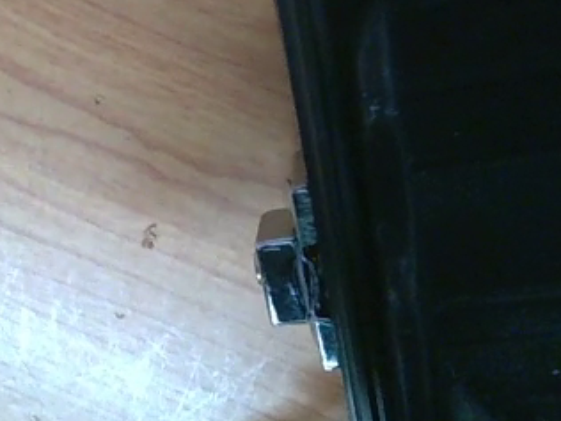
**Question:** Would you say pixel (295, 311) is behind pixel (329, 398), depth-wise, from the camera's view?
**Answer:** no

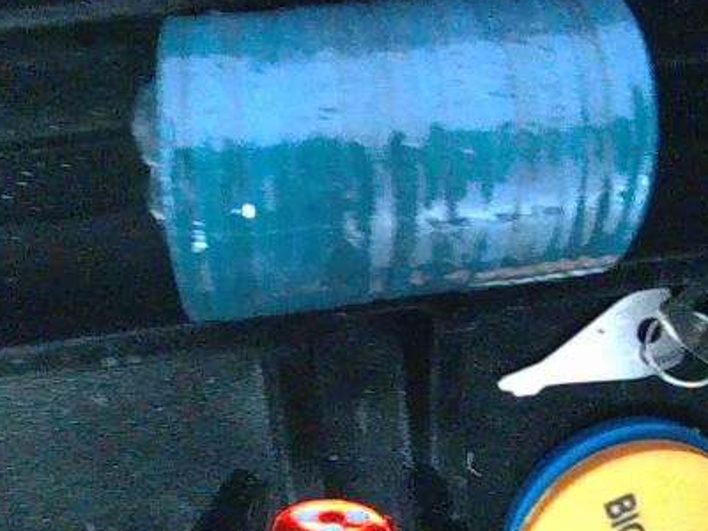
**Question:** Would you say pixel (469, 466) is behind pixel (526, 94), depth-wise, from the camera's view?
**Answer:** yes

